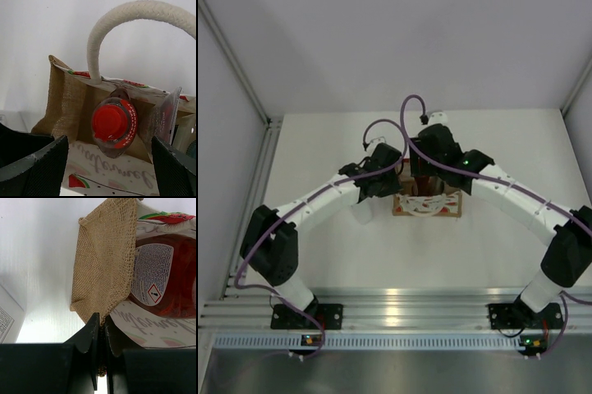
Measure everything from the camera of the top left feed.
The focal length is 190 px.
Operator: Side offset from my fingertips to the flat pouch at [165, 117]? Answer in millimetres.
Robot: 49 right
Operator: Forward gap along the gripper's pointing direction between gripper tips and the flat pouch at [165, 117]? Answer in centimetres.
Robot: 2.3
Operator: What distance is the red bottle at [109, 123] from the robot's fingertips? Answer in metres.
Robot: 0.012
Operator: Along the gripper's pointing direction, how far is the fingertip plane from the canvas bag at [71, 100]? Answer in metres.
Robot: 0.099
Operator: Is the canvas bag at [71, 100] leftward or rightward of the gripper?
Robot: left
